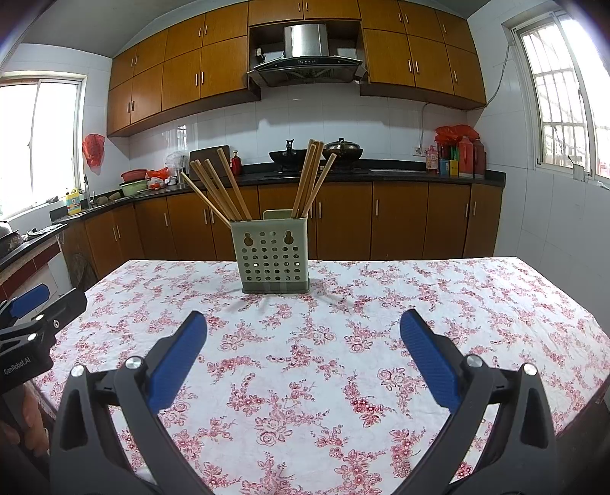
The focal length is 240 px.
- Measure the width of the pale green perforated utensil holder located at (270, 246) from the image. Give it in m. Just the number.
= 0.126
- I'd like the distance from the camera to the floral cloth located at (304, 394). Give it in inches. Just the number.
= 8.8
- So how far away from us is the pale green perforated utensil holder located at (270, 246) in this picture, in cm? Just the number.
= 39.4
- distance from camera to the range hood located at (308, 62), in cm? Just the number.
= 126.1
